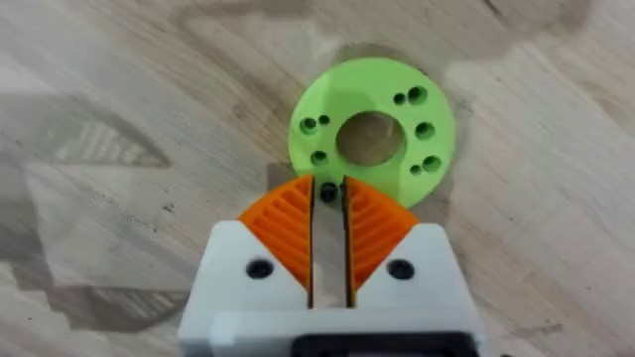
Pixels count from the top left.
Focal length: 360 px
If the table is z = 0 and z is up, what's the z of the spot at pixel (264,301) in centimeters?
12.6

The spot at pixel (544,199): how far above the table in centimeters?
0.0

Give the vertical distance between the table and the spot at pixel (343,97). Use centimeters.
2.0

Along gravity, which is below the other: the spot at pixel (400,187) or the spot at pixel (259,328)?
spot at pixel (400,187)

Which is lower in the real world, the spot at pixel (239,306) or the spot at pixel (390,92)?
spot at pixel (390,92)

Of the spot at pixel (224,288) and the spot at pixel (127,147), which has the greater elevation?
spot at pixel (224,288)

